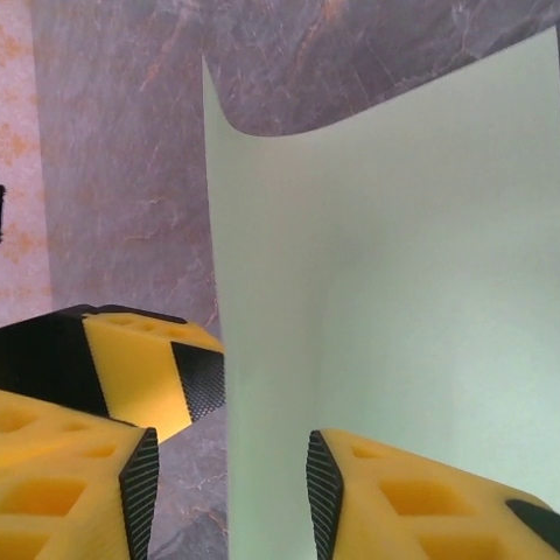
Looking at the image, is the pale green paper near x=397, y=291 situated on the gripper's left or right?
right

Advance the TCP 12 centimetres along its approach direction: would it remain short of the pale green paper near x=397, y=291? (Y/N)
N

